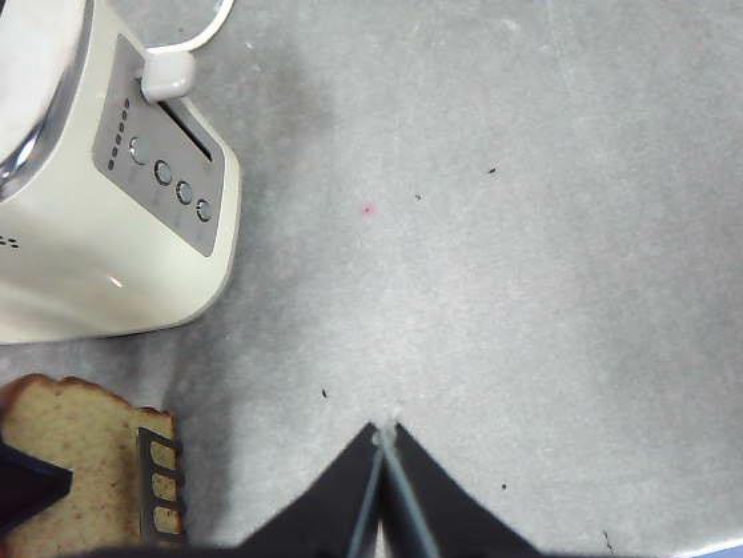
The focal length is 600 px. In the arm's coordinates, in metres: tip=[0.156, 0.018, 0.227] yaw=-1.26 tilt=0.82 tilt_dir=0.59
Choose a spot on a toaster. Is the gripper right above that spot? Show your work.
Toaster: pixel (51, 253)
Going straight down, the gripper lands at: (501, 519)
Gap right in the image ~ -0.201 m
Gap up in the image ~ 0.118 m
Image right, in the arm's axes = (cos(yaw), sin(yaw)) = (cos(-1.26), sin(-1.26)) = (0.306, -0.952)
Image up, in the arm's axes = (-sin(yaw), cos(yaw)) = (0.952, 0.306)
Move = gap right * image right + gap up * image up = -0.201 * (0.306, -0.952) + 0.118 * (0.952, 0.306) = (0.051, 0.227) m
Goal = tip + move = (0.156, 0.018) + (0.051, 0.227) = (0.207, 0.245) m
Length of the move = sqrt(0.051**2 + 0.227**2) = 0.233 m
Lined up (within 0.02 m)? 0.233 >= 0.02, so no
